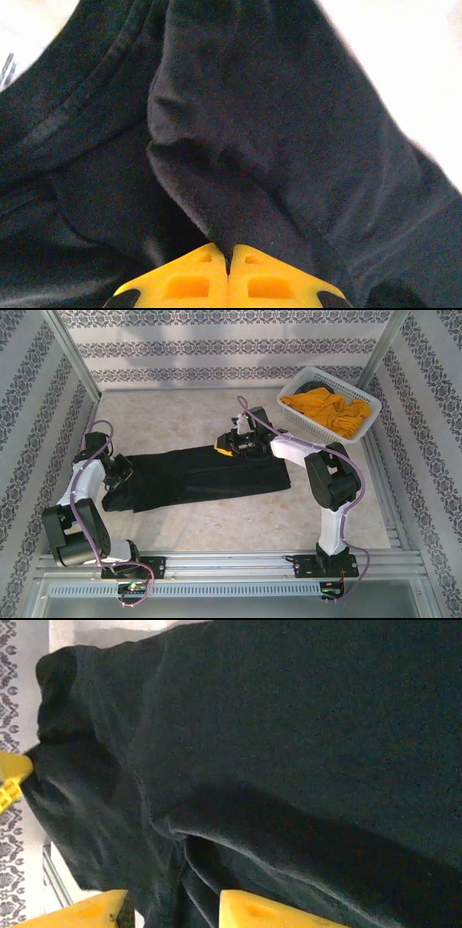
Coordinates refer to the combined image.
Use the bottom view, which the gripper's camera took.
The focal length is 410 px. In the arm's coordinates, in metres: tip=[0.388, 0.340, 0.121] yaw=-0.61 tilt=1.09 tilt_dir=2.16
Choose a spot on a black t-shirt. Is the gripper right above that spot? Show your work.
Black t-shirt: at (308, 709)
Spot straight below the gripper: (426, 837)
Gap right in the picture ~ -0.055 m
Gap up in the picture ~ 0.045 m
Picture right, in the arm's axes = (cos(yaw), sin(yaw)) = (cos(-0.61), sin(-0.61)) = (0.820, -0.573)
Picture up, in the arm's axes = (-sin(yaw), cos(yaw)) = (0.573, 0.820)
Move = gap right * picture right + gap up * picture up = -0.055 * (0.820, -0.573) + 0.045 * (0.573, 0.820) = (-0.019, 0.068) m
Target = tip + move = (0.388, 0.340) + (-0.019, 0.068) = (0.369, 0.408) m
Distance to move = sqrt((-0.019)**2 + 0.068**2) = 0.071 m
Lined up (within 0.02 m)? 0.071 >= 0.02, so no
